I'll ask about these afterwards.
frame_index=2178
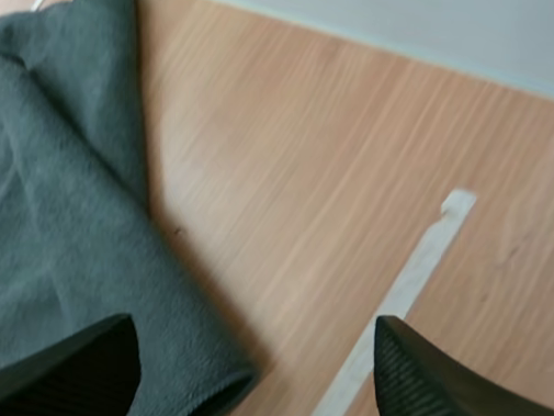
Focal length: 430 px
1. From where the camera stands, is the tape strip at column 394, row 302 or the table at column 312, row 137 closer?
tape strip
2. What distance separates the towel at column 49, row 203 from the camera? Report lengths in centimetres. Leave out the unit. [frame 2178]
29
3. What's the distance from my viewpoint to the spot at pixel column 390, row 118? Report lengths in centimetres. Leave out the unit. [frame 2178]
22
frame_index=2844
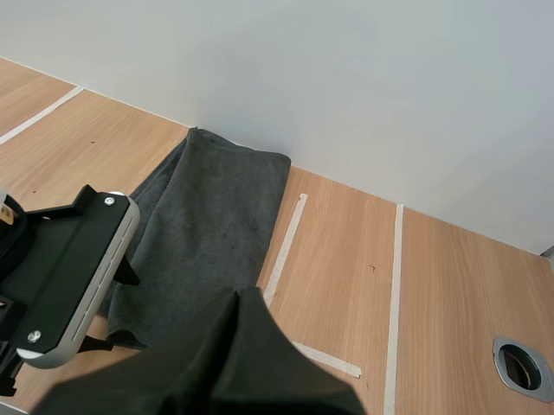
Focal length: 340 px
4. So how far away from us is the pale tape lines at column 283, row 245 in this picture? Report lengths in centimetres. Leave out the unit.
47
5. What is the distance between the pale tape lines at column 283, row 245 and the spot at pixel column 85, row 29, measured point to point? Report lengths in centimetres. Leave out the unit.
46
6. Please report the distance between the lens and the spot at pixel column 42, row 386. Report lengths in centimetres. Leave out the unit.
31
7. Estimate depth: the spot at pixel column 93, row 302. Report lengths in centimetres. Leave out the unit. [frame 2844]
21
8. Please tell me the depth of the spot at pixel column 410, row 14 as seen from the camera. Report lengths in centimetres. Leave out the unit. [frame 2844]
39
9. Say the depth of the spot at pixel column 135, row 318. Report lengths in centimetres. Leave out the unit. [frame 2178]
22
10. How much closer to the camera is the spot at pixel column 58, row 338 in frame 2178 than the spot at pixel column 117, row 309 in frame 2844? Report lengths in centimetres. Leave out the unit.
10
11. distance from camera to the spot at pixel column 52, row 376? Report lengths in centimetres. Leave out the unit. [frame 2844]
32
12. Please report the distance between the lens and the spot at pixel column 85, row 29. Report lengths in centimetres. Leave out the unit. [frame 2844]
52
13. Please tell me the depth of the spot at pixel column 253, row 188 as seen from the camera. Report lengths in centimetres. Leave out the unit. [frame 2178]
24
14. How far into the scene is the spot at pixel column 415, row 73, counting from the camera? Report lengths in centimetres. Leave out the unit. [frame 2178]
22
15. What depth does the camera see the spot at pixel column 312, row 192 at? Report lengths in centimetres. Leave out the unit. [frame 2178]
22
